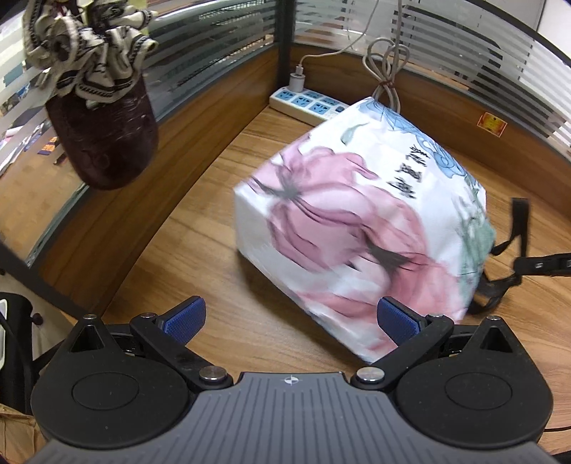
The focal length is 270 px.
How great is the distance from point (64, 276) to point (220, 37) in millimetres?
373

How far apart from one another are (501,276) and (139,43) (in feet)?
1.680

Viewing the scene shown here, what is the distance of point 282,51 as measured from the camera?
18.87 inches

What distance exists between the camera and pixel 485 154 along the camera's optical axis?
47.5cm

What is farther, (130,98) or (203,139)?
(203,139)

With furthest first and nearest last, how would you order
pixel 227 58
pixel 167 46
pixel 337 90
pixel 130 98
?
pixel 337 90 → pixel 227 58 → pixel 167 46 → pixel 130 98

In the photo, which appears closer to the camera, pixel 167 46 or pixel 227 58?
pixel 167 46

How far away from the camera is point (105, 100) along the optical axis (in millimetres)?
138

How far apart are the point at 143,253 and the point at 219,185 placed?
154 millimetres

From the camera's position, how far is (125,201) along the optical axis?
267mm

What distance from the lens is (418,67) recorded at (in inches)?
16.48

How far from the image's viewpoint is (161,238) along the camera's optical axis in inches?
13.21

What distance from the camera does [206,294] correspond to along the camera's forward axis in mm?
294

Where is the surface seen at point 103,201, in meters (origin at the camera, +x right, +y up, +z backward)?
(-0.202, 0.033, -0.232)

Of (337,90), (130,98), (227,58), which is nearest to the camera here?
(130,98)

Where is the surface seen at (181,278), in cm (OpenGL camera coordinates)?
(-13.6, -5.7, -30.5)

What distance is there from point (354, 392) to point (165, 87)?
34.2cm

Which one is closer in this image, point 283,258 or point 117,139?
point 117,139

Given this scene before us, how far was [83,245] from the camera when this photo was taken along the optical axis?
0.219 m

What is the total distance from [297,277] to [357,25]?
483 mm

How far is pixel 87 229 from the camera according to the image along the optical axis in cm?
22.0

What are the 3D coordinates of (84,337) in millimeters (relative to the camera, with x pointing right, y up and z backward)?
(-76, -39, -70)
